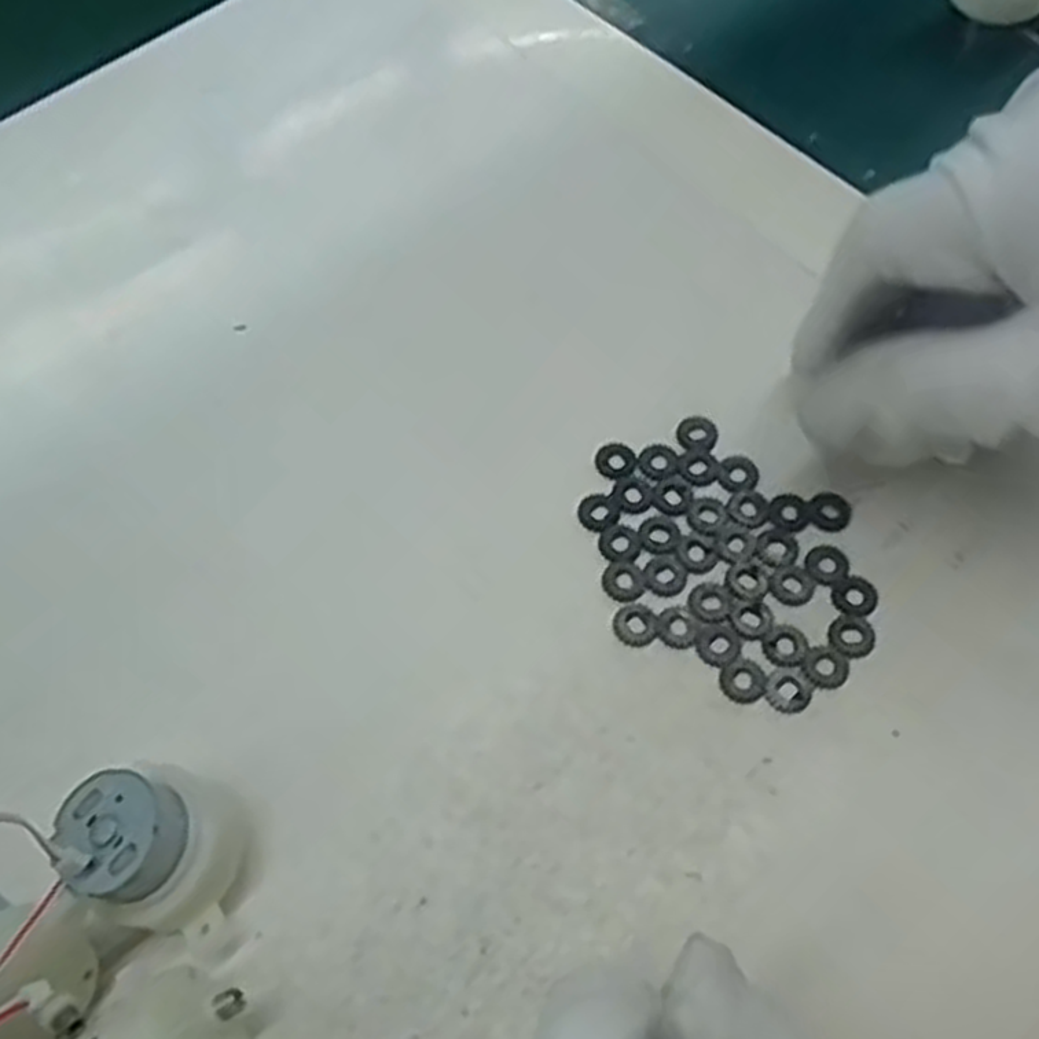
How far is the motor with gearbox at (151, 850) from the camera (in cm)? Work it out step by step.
Edges: (52, 843), (248, 843)
True size ≈ 4.0 cm
Size in the image = 248 − 52 = 196 px
Focal length ≈ 1060 px
Distance = focal length × true size / size in the image = 1060 × 4.0 / 196 = 21.6 cm
